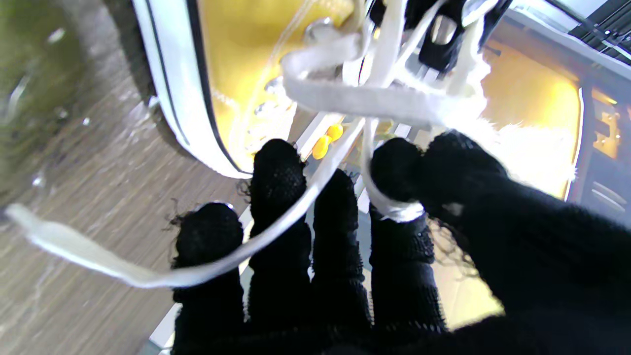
What is the Euclidean distance between pixel column 390, row 167 and pixel column 601, row 78? Measure in cm.

My estimate is 94.7 cm.

Camera distance of the shoe @ column 231, row 63? Measure in cm.

Somewhere near 10.6 cm.

Order pixel column 601, row 78 and pixel column 63, row 336 by distance to the camera: which is closest?

Looks like pixel column 63, row 336.

What distance is pixel column 35, row 66 from the camera at? Measure in cm.

8.2 cm, roughly.

Which is more close to camera, pixel column 587, row 177 or pixel column 24, row 95?

Pretty sure it's pixel column 24, row 95.

Pixel column 390, row 167 — depth? Measure in cm.

Close to 8.9 cm.

